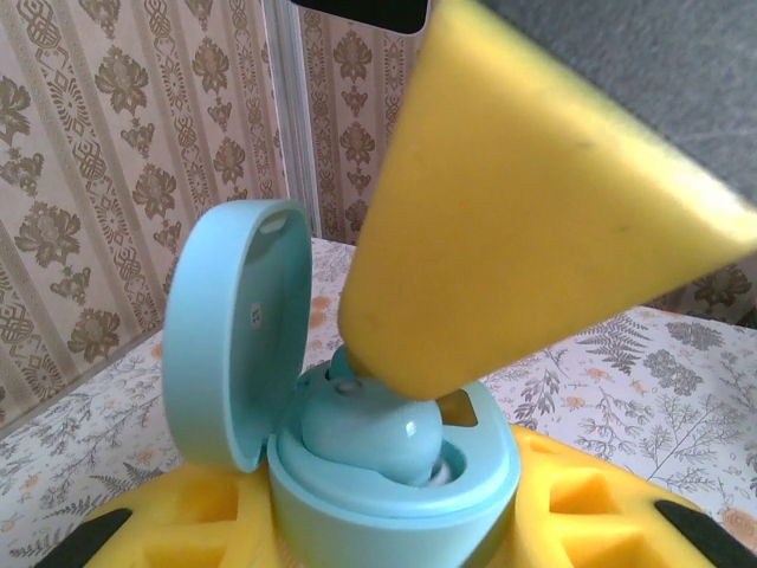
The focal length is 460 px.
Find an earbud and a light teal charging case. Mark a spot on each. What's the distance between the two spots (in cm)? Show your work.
Earbud: at (358, 425), depth ≈ 5.9 cm
Light teal charging case: at (258, 324), depth ≈ 8.1 cm
Offset across the image ≈ 2.2 cm
Depth offset = 8.1 - 5.9 = 2.2 cm
Straight-line distance = sqrt(offset across the image^2 + depth offset^2) = sqrt(2.2^2 + 2.2^2) = 3.1 cm
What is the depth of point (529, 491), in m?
0.063
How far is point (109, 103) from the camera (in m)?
0.525
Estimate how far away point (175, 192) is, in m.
0.634
